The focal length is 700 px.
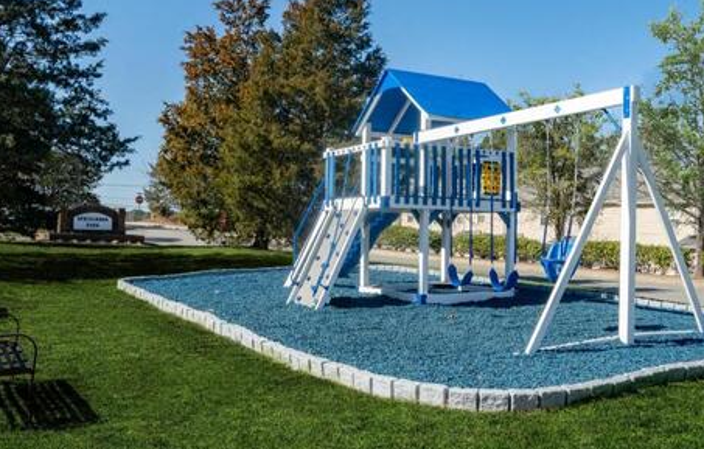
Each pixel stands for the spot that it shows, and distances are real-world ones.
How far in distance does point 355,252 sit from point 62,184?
40.3 metres

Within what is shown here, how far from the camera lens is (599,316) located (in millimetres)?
11556

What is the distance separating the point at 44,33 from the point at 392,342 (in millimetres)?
17258

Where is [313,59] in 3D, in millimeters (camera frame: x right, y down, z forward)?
(-1695, -7210, 30614)

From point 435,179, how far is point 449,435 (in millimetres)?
8085

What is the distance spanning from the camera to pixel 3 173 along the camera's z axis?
96.4 feet

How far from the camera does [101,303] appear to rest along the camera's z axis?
500 inches

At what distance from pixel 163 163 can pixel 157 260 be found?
13.9 meters

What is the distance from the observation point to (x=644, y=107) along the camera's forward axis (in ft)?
74.3

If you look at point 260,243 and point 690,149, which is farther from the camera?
point 260,243

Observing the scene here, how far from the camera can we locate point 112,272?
18917mm

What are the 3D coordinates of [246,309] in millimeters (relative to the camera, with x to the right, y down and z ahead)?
(-1756, 1419, 11757)

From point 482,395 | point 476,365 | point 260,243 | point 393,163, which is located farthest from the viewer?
point 260,243

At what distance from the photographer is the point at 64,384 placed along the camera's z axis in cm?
680

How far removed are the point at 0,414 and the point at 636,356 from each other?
6.58m

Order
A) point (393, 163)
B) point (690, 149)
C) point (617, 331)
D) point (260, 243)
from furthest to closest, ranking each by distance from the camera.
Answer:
1. point (260, 243)
2. point (690, 149)
3. point (393, 163)
4. point (617, 331)

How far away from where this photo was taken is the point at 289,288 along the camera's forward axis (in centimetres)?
1474

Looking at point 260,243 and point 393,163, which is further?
point 260,243

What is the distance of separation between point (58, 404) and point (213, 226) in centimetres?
2891

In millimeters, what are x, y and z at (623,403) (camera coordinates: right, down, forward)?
(2406, 1579, 6193)

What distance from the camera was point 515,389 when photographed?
6273 mm

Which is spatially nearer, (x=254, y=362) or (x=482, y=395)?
(x=482, y=395)

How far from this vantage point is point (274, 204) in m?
28.9
